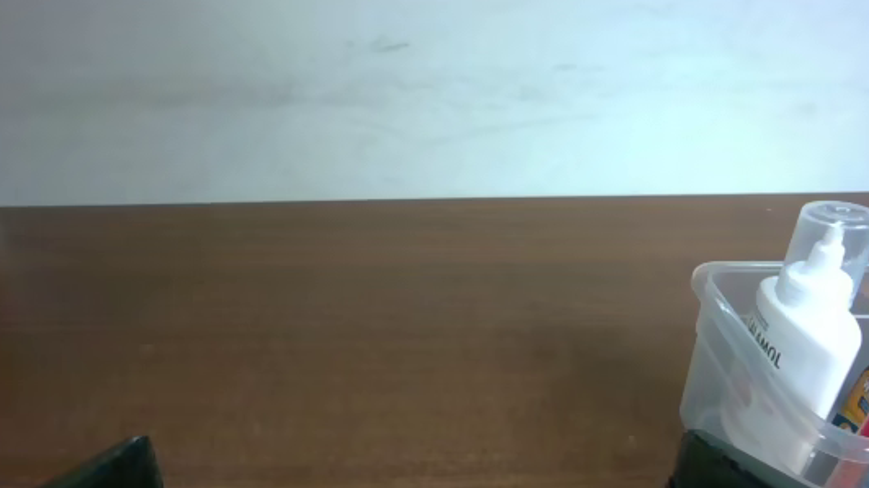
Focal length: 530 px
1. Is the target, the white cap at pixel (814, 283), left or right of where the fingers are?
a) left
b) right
b)
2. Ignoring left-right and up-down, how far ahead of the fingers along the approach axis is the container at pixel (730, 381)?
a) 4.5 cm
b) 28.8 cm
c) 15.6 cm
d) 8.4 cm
c)
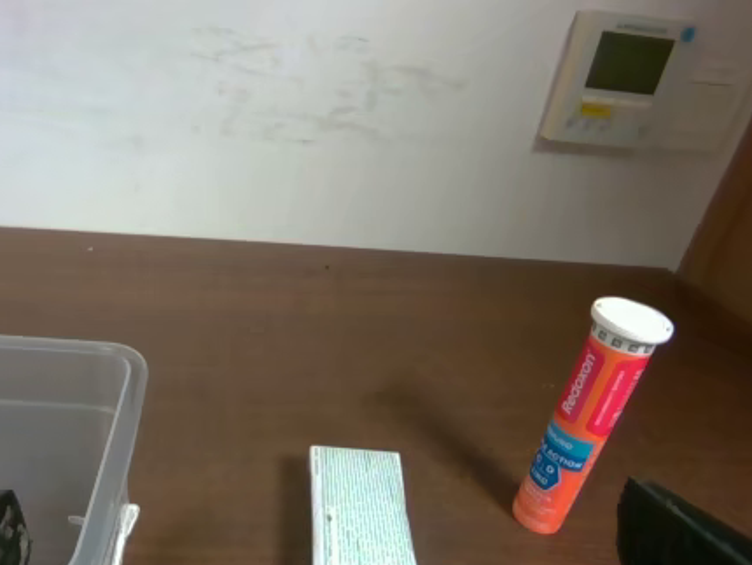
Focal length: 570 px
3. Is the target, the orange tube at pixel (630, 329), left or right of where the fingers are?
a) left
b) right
b)
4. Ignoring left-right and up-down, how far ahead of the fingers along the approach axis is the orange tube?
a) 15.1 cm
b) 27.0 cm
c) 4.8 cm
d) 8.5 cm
a)
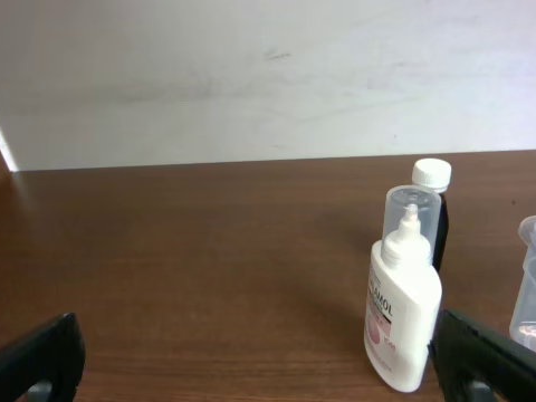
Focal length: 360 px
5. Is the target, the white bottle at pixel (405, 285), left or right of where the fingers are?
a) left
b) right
b)
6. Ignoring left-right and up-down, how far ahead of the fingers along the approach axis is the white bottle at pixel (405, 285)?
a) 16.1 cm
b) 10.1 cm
b)
